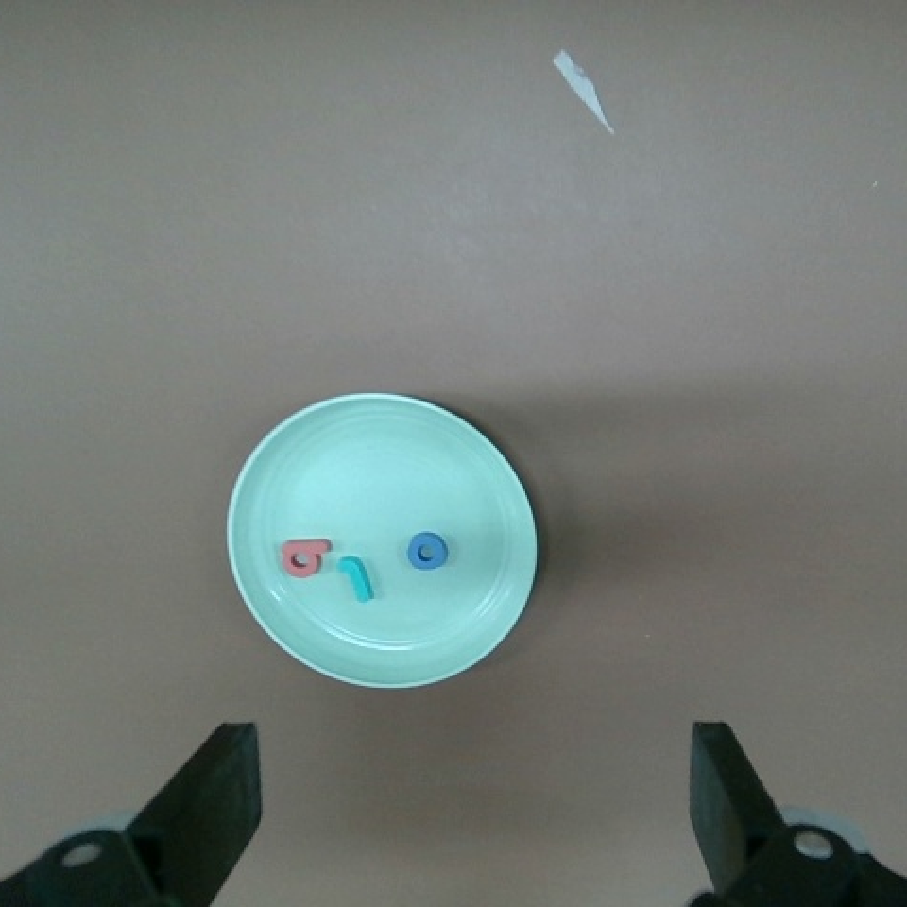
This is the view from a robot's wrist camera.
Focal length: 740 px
how far sideways is the green plate at (386, 437) from the tool tip
Round it.
Answer: Left by 8 cm
Find the gripper-frame vertical offset from the pointing axis to the green plate at (386, 437). Round it.
Answer: Up by 5 cm
If we only count the gripper's forward direction, how far is the green plate at (386, 437) from the fingertips? Round it.
Answer: Approx. 31 cm
